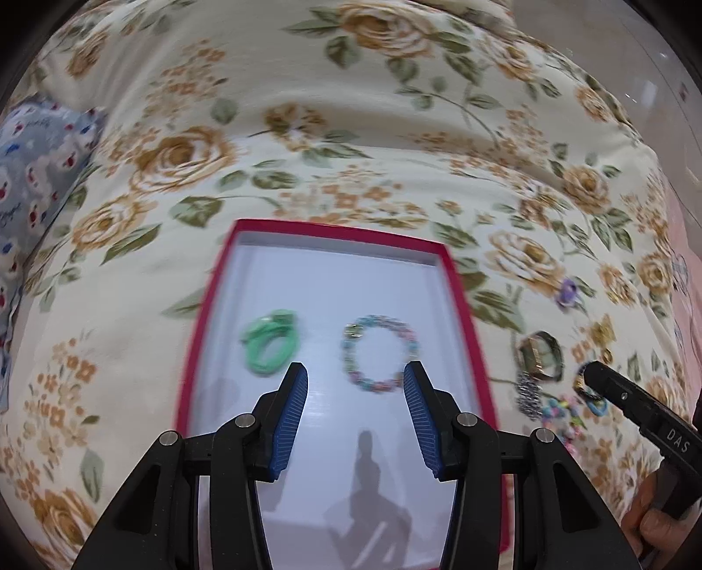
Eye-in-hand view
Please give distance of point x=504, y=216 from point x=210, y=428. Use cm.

46.0 centimetres or so.

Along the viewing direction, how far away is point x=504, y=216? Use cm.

Maybe 37.1 centimetres.

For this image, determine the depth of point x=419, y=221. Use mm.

Looks like 327 millimetres.

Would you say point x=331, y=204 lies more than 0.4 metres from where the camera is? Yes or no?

No

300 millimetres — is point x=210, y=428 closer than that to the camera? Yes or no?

Yes

